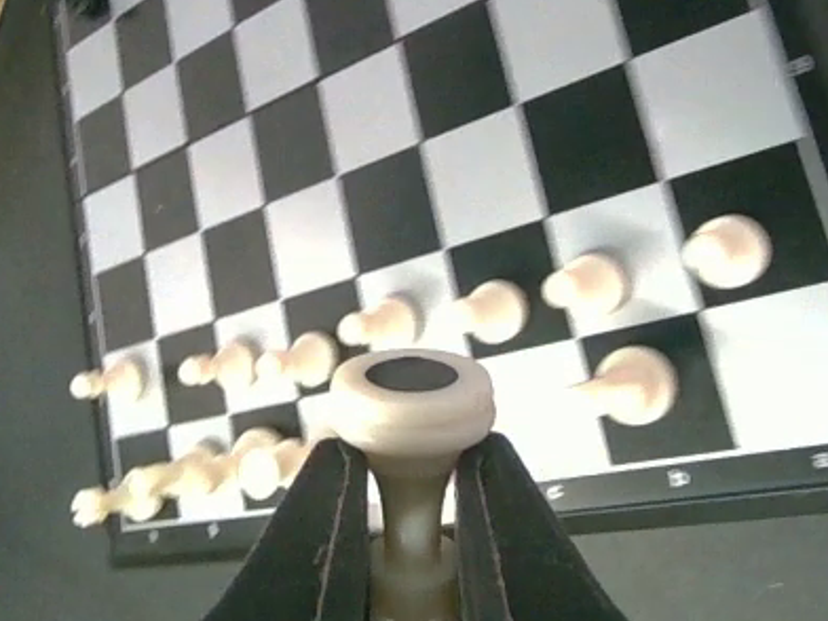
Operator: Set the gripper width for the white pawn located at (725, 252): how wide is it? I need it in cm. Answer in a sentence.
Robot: That'd be about 1.7cm.
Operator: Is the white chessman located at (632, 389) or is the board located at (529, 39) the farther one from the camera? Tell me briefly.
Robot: Farther: the board
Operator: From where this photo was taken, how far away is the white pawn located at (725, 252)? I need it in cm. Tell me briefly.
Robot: Roughly 18.0cm from the viewpoint.
